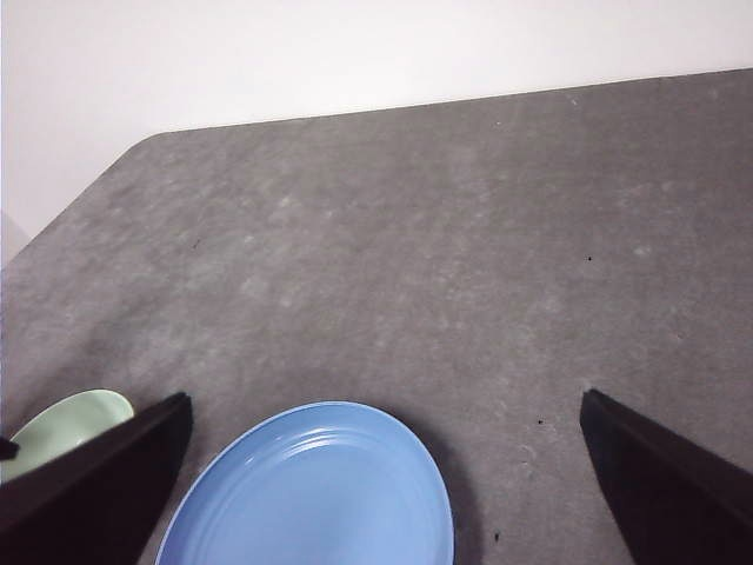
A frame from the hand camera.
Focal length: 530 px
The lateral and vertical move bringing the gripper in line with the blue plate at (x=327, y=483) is 4.2 cm to the left and 19.8 cm down.
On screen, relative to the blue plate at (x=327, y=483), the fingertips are higher.
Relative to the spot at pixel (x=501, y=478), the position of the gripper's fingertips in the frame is higher.
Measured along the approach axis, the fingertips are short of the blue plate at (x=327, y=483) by 19.5 cm.
